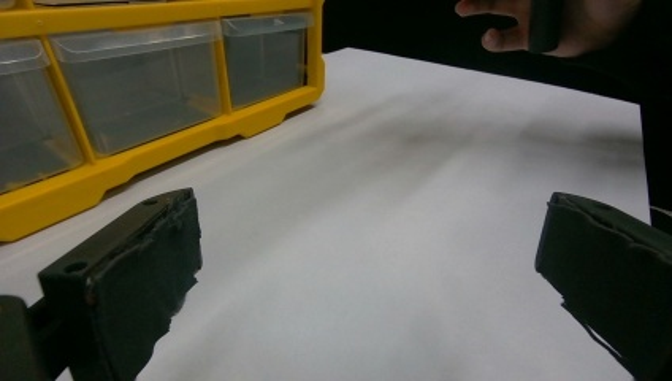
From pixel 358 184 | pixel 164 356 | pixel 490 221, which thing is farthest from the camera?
pixel 358 184

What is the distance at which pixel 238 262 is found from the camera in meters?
0.202

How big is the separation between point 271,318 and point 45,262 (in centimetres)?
13.7

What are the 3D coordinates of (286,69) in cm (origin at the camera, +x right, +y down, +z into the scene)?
(-5.3, -13.0, 36.7)

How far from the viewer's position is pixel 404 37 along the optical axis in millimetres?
680

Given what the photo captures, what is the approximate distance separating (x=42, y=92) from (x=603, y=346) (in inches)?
13.18

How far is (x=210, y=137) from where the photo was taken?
30.5 cm

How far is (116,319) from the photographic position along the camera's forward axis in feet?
0.186

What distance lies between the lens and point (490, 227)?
0.793ft

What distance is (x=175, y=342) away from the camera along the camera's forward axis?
0.524ft

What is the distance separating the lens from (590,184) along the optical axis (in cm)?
29.7

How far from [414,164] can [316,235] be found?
0.433 ft

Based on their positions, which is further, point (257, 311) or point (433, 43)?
point (433, 43)

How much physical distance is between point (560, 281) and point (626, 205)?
0.261 metres

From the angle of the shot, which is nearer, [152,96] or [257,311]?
[257,311]

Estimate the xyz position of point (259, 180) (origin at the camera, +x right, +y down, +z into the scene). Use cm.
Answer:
(-6.2, -0.9, 27.6)

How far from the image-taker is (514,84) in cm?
54.0
